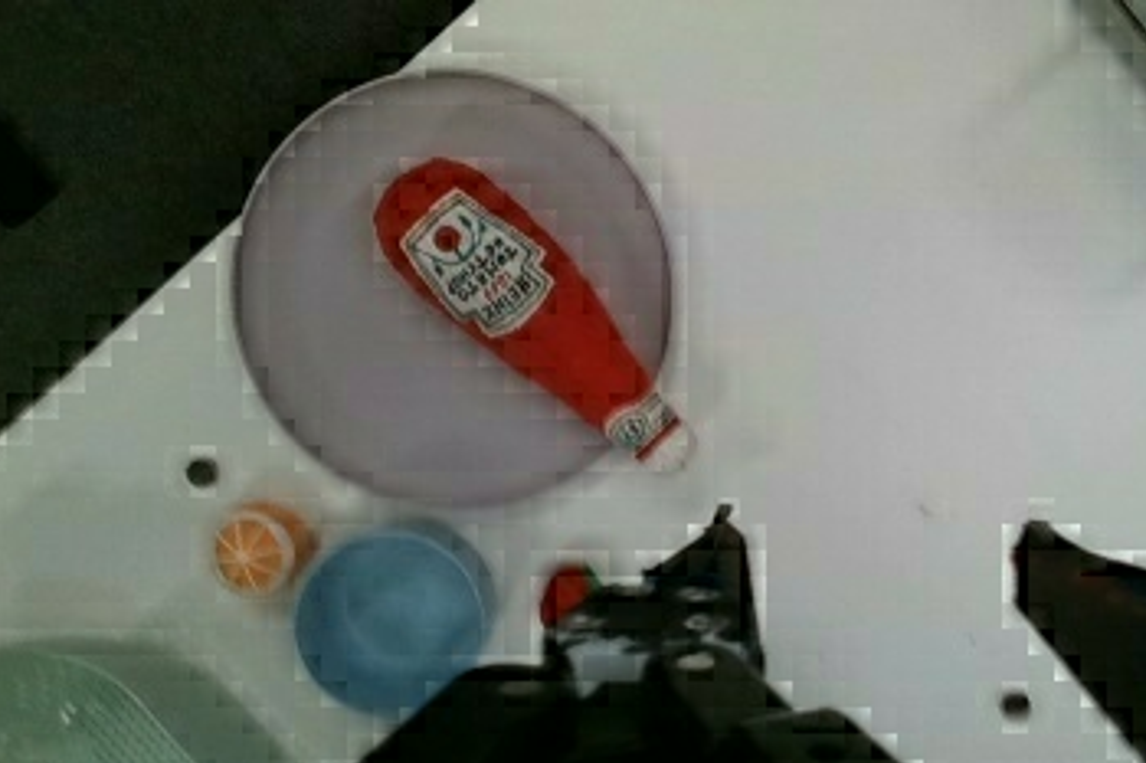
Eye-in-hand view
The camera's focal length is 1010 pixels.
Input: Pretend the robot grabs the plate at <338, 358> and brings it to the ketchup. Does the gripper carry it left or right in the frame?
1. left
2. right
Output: 2
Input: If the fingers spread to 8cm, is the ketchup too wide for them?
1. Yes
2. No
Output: 2
